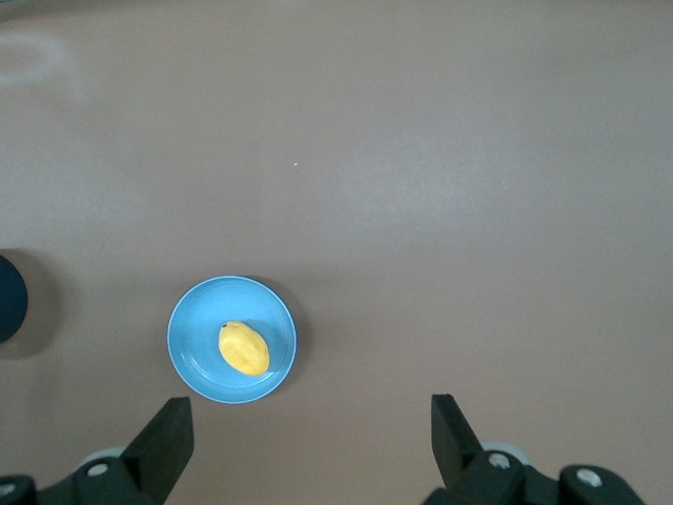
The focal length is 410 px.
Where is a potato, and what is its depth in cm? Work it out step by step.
Location: (243, 348)
Edges: (222, 326), (266, 370)
Apparent span = √((266 - 222)² + (370 - 326)²) = 62 px
True span ≈ 9.0 cm
Depth = focal length · true span / apparent span = 410 · 9.0 / 62 = 59.5 cm
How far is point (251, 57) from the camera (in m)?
0.599
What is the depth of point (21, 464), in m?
0.670
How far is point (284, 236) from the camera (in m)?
0.621
